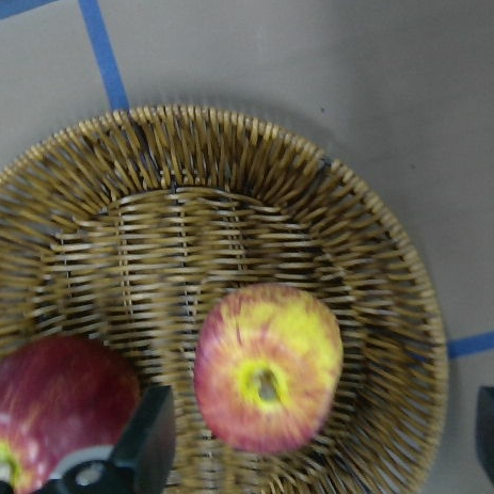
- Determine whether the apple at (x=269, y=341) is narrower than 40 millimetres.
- No.
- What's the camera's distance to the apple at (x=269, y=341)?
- 0.219 metres.
